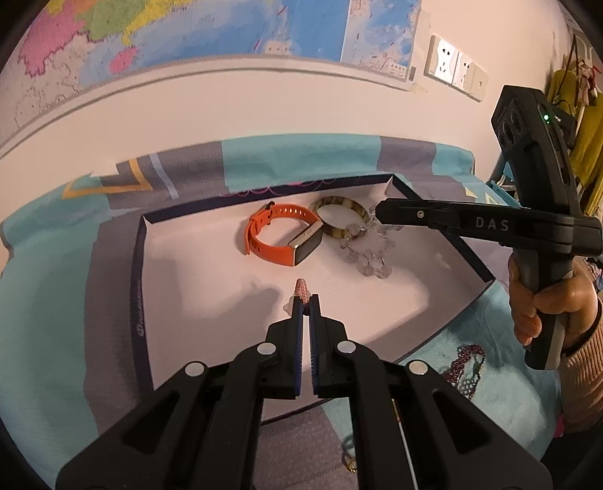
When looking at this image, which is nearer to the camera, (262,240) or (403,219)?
(403,219)

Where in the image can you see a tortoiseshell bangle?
(341, 216)

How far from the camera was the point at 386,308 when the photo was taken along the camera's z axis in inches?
6.94

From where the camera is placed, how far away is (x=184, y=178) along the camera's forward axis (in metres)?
0.26

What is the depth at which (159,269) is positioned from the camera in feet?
0.56

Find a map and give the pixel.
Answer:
[211,26]

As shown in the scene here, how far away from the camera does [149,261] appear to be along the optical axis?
168 mm

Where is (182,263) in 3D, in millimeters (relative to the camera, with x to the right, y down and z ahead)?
(-104, 17, 180)

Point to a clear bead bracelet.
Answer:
[367, 250]

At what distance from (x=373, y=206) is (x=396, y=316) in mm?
142

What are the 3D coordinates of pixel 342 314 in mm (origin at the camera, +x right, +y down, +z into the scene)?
(29, 54, 169)

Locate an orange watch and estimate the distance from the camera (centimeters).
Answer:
(280,235), 21.8 centimeters

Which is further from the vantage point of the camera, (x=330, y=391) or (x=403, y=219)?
(x=403, y=219)

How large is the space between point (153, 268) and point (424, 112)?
494 mm

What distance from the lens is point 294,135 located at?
0.30m

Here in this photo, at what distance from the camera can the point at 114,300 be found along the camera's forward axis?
142 millimetres

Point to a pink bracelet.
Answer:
[301,288]

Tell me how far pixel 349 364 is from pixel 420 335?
0.12 meters

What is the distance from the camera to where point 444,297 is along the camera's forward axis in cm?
18.9

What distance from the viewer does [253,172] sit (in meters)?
0.29

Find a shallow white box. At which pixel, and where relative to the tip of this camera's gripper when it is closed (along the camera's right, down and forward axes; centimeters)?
(211, 271), offset (-7.5, -1.1, 4.9)

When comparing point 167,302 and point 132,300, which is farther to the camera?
point 167,302

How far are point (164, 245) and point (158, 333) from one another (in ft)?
0.29
